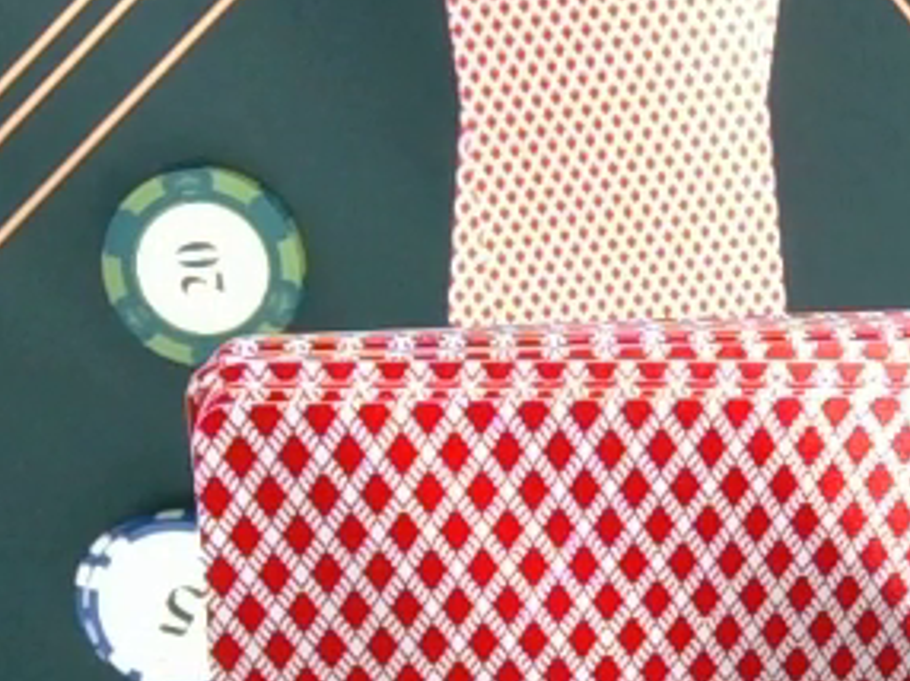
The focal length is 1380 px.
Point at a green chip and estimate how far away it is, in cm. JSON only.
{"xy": [202, 237], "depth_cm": 28.0}
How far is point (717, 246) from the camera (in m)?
0.294
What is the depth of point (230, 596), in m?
0.104
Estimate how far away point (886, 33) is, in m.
0.284
